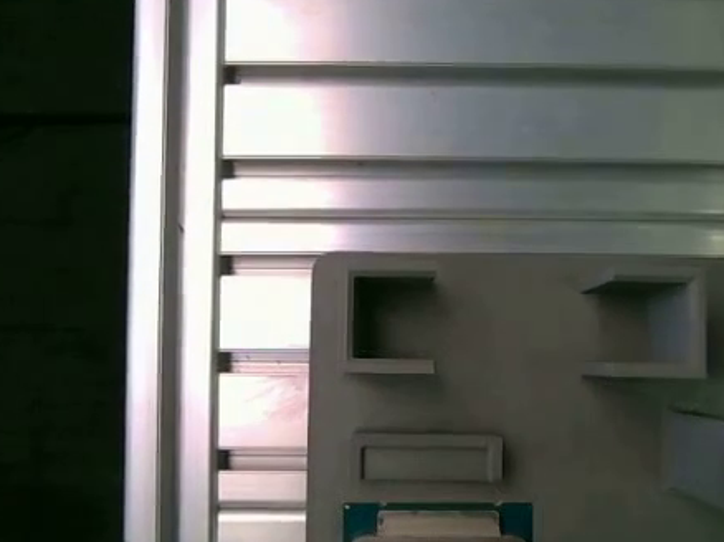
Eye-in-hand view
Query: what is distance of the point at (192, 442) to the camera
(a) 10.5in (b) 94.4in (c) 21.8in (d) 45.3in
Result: a
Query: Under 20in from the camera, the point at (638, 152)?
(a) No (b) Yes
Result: b
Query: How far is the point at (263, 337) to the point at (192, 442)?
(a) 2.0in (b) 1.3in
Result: a
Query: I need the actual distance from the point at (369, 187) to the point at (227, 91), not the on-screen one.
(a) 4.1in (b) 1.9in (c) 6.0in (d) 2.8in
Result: d
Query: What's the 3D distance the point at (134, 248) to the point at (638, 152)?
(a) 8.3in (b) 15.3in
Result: a
